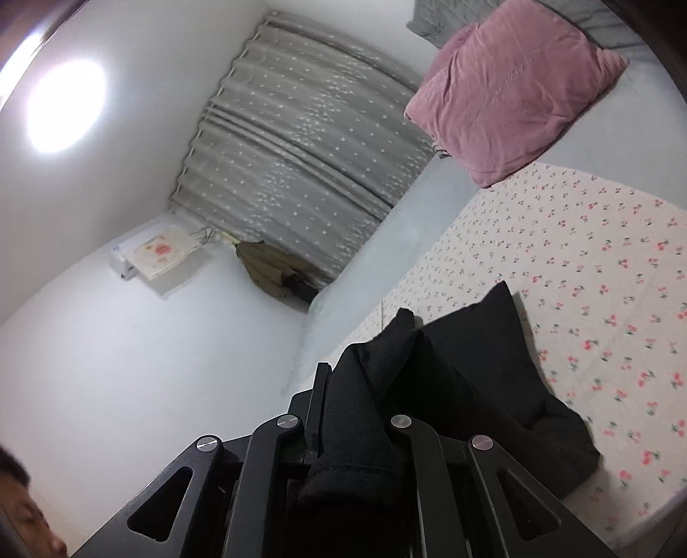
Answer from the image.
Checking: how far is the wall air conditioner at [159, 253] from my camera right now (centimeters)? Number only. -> 196.1
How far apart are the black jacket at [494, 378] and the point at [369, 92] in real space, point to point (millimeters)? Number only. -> 2599
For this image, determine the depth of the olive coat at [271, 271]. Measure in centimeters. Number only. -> 257.8
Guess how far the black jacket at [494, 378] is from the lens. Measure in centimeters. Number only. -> 27.1
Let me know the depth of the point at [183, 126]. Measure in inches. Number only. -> 75.2
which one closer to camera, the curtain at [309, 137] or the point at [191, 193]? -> curtain at [309, 137]
